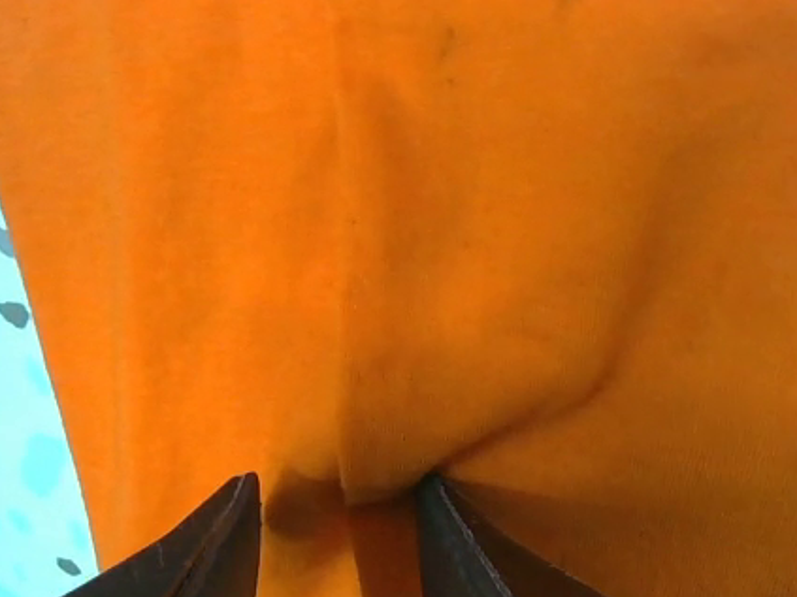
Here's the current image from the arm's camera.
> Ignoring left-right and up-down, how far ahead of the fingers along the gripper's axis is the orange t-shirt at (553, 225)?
approx. 0.02 meters
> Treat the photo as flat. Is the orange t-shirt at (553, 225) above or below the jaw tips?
above
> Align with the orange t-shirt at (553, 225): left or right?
right
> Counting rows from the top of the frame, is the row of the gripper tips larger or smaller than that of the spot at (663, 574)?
smaller
